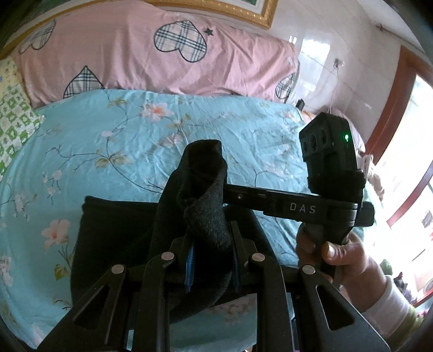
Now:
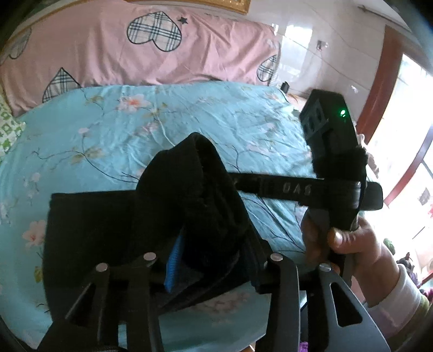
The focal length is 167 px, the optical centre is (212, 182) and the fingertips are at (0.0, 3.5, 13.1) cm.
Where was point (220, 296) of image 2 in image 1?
[235, 300]
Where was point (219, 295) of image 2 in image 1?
[234, 299]
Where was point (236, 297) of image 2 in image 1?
[248, 301]
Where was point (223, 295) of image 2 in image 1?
[238, 299]
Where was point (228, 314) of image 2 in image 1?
[240, 316]
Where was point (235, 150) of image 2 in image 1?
[254, 171]
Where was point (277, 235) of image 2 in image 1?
[286, 251]
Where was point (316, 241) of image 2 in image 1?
[312, 254]
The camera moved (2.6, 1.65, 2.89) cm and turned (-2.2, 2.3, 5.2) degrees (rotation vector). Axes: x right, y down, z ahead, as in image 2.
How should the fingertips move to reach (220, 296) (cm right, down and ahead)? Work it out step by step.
In image 1: (235, 300)
Lens distortion: too large to triangulate
Depth ≈ 15.1 cm
Right of the camera ≈ 0.8 cm
Down from the camera ≈ 12.4 cm
Offset = (right, down, depth) - fingertips = (0.8, 12.4, 15.1) - (0.0, 3.5, 13.1) = (0.8, 8.9, 2.0) cm
Between the fingers? no
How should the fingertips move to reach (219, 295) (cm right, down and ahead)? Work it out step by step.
In image 1: (234, 299)
Lens distortion: too large to triangulate
Depth ≈ 15.0 cm
Right of the camera ≈ 0.7 cm
Down from the camera ≈ 12.3 cm
Offset = (right, down, depth) - fingertips = (0.7, 12.3, 15.0) - (0.0, 3.5, 13.1) = (0.7, 8.8, 1.9) cm
Between the fingers? no
